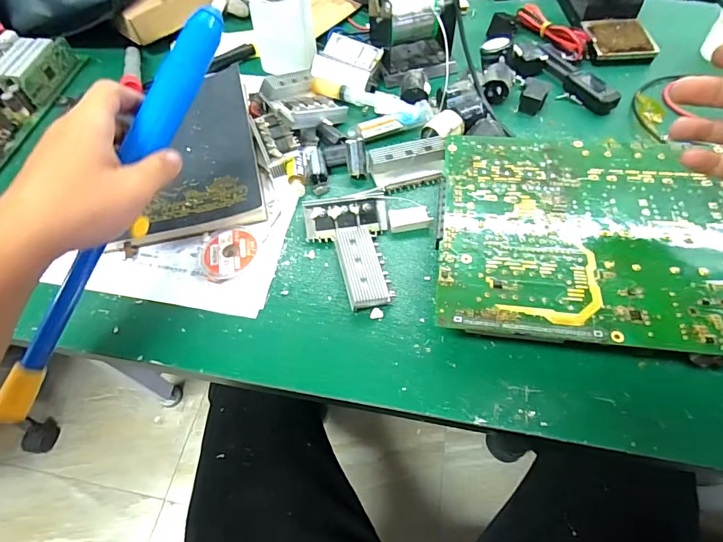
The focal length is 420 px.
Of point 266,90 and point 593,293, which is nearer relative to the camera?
point 593,293

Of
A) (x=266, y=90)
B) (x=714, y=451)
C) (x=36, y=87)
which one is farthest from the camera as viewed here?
(x=36, y=87)

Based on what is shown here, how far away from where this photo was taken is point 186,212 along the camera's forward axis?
361mm

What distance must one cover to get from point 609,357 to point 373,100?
1.088 feet

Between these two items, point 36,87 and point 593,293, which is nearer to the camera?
point 593,293

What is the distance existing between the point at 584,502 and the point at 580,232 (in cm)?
30.0

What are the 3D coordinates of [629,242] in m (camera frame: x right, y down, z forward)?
(0.195, -0.021, 0.303)

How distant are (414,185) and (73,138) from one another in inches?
10.35

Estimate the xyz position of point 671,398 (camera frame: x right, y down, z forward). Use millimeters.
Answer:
(211, 87, 284)

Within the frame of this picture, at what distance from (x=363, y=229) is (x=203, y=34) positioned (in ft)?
0.617

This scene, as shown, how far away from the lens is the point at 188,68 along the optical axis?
0.306 m

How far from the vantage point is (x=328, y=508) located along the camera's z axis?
0.460 m

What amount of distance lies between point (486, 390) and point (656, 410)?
113mm

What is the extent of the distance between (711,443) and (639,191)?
18.5 centimetres

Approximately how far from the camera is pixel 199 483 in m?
0.482

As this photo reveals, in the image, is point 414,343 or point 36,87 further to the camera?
point 36,87

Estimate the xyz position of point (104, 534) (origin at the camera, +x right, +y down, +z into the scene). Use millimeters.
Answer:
(-566, 579, 918)

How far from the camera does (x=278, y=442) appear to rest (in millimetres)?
464

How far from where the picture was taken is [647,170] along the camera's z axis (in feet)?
1.124

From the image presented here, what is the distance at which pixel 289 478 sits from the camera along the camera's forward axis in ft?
1.464

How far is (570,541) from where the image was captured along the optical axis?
0.415 metres

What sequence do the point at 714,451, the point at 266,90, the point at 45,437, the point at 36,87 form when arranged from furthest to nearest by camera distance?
the point at 45,437, the point at 36,87, the point at 266,90, the point at 714,451

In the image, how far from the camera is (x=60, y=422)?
1.013 m
